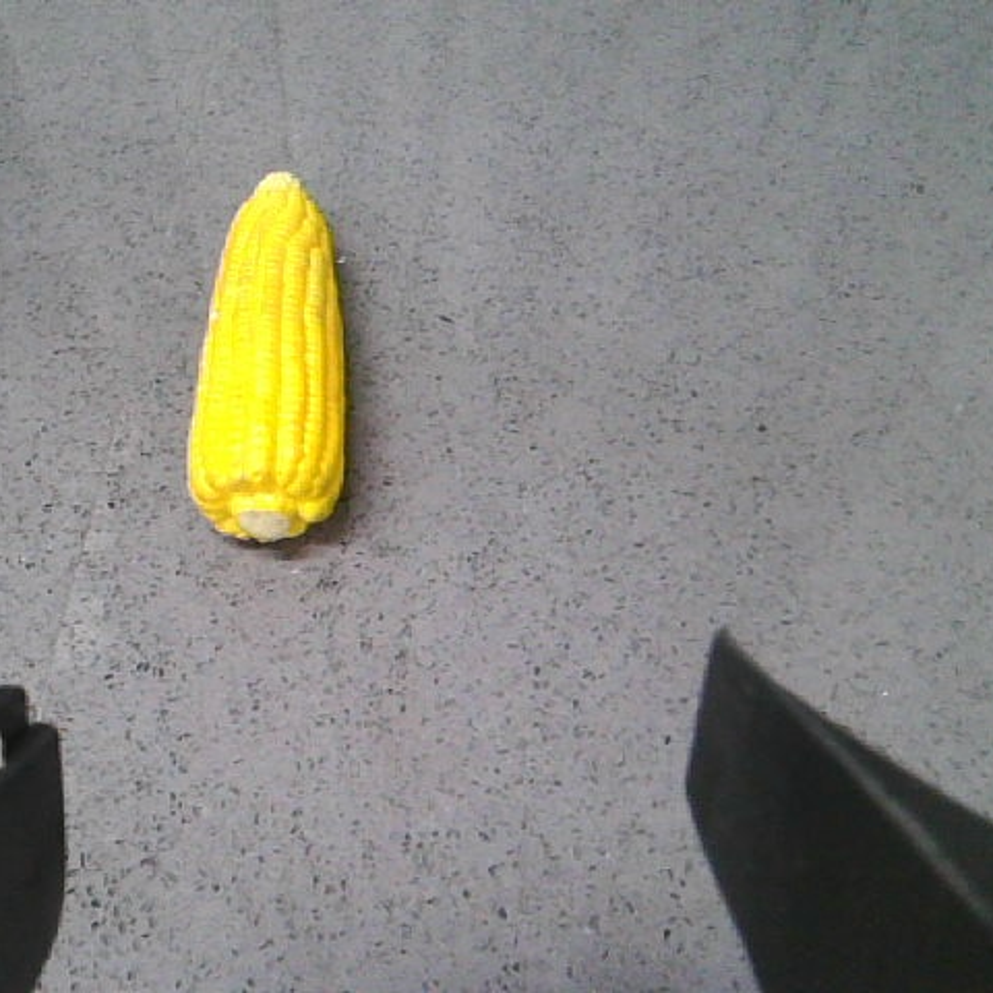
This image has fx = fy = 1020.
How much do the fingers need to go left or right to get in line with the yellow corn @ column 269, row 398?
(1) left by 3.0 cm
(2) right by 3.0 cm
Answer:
1
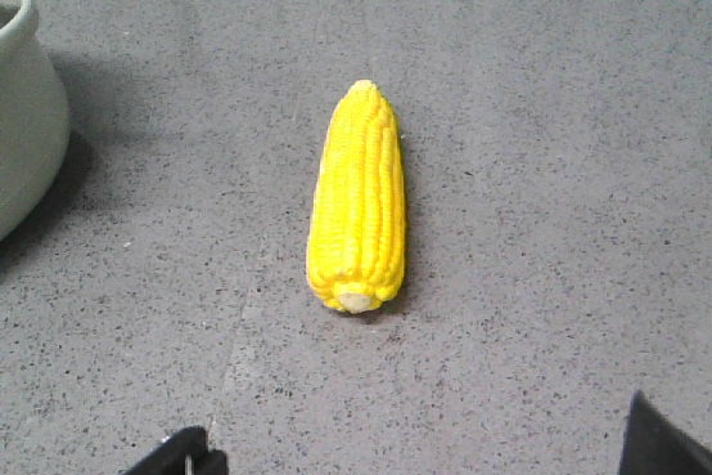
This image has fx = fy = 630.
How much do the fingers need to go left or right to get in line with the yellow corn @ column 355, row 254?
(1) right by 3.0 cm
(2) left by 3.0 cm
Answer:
2
